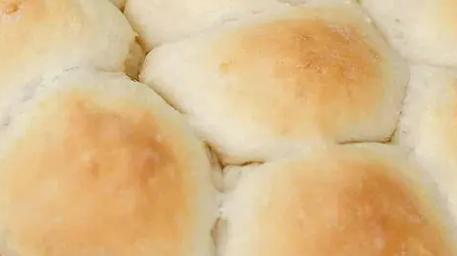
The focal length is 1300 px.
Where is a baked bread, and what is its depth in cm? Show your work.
Pixel: (283, 81)
Opposite edges: (144, 83), (405, 77)
Span in the image = √((405 - 144)² + (83 - 77)²) = 261 px
Actual span ≈ 8.6 cm
Depth = focal length · actual span / span in the image = 1300 · 8.6 / 261 = 42.8 cm
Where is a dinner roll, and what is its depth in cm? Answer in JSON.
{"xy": [106, 206], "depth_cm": 39.6}
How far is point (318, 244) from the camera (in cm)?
39.3
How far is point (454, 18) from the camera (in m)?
0.458
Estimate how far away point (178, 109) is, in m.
0.433
